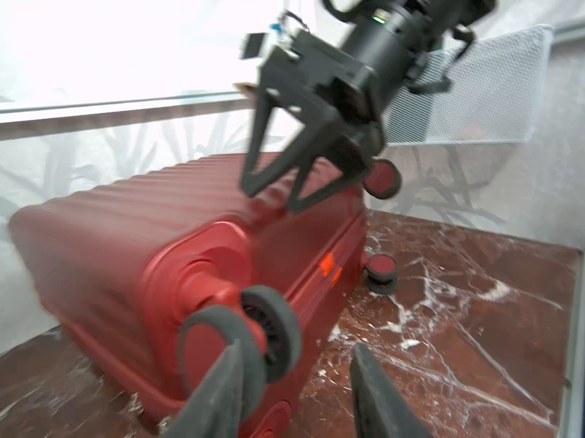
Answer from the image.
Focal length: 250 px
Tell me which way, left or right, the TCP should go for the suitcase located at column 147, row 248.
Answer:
Left.
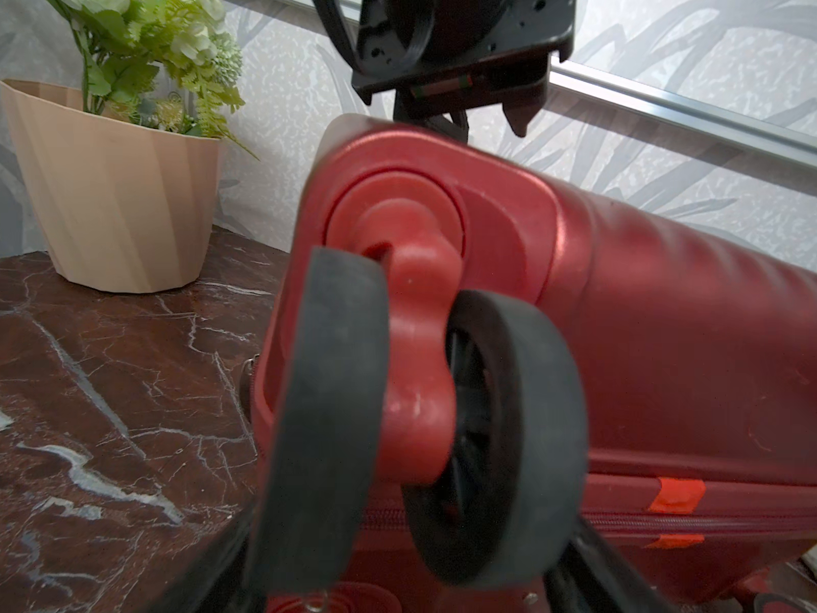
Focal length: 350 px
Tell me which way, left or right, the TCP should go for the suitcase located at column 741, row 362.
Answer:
Right.
